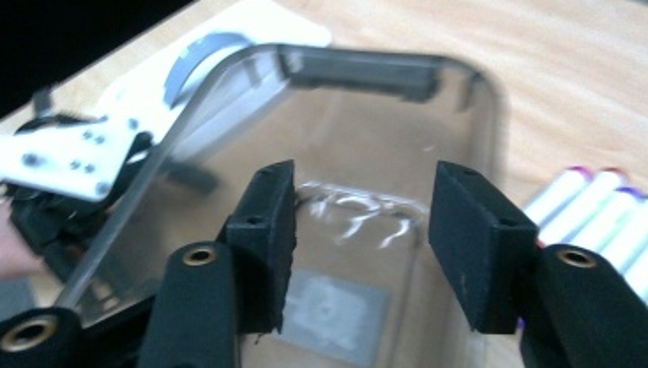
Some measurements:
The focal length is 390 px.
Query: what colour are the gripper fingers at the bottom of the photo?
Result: black
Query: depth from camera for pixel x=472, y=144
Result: 0.178 m.
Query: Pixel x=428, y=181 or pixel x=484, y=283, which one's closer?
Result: Pixel x=484, y=283.
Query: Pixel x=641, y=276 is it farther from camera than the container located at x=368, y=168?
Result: No.
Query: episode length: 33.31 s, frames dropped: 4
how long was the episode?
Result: 33.31 s
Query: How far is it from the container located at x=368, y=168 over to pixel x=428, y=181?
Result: 0.051 m.
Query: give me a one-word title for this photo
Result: robotics
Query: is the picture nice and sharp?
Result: no, it's rather blurry and grainy.
